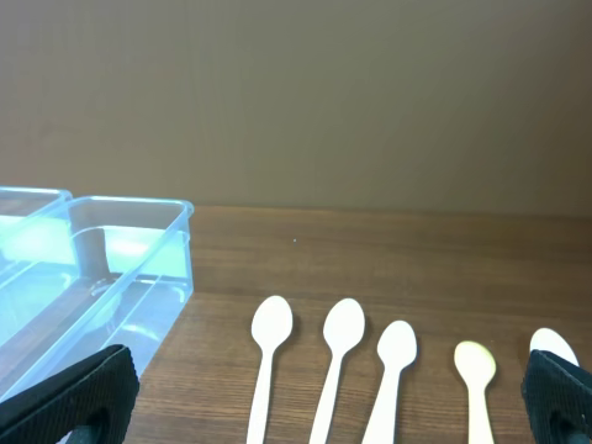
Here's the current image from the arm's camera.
Which is farther out, pixel <106, 170> or pixel <246, 324>? Tell me briefly.
Answer: Pixel <106, 170>, I'd say.
Between pixel <106, 170> and pixel <19, 115>, how far is it? Tell me briefly.
Answer: About 141 mm, straight-line.
How far back from the lens is pixel <107, 138>? Tell me briefly.
Answer: Estimated at 629 mm.
distance pixel <94, 190> and pixel <107, 138>
Tell me briefly.
Answer: It's about 97 mm.
How far off is pixel <329, 290> from whoever took this picture? Tell me briefly.
Answer: About 441 mm.
